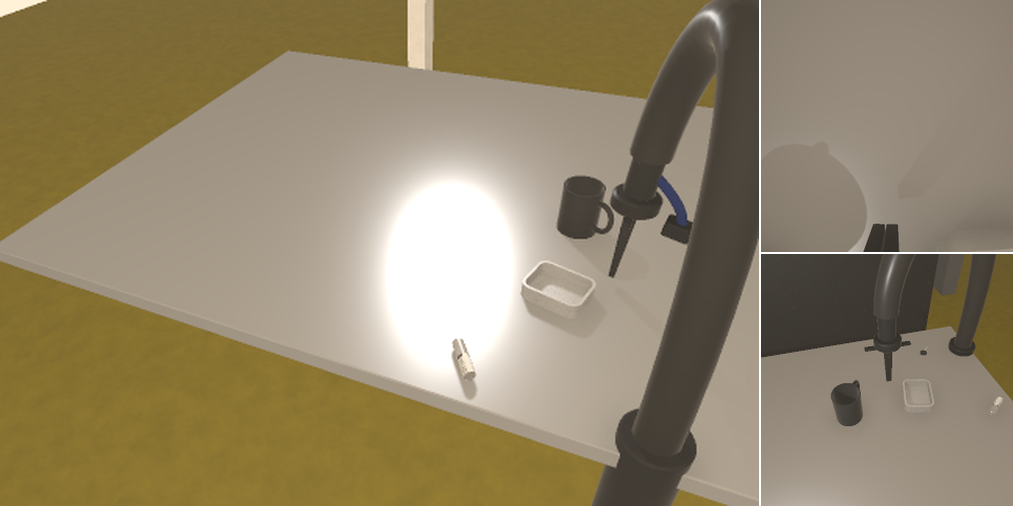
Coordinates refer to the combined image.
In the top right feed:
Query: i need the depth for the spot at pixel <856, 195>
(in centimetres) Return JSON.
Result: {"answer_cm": 12.5}
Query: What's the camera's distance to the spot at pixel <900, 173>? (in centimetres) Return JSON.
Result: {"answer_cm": 12.2}
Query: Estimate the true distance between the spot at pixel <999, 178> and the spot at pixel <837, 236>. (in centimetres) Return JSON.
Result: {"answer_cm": 11.9}
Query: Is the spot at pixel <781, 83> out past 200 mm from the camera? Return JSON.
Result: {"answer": false}
